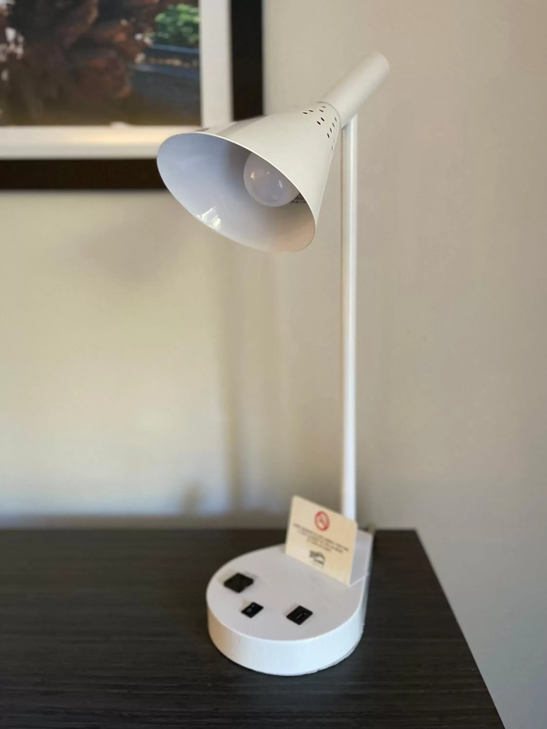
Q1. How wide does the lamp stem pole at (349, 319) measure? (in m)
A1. 0.011m

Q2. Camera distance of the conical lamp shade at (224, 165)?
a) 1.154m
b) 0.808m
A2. b

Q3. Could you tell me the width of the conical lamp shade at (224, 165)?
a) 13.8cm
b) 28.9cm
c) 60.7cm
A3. a

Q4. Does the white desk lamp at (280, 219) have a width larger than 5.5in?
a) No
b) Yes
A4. b

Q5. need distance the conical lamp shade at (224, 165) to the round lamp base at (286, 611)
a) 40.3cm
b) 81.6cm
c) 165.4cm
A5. a

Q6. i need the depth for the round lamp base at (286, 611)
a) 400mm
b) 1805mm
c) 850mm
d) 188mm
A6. c

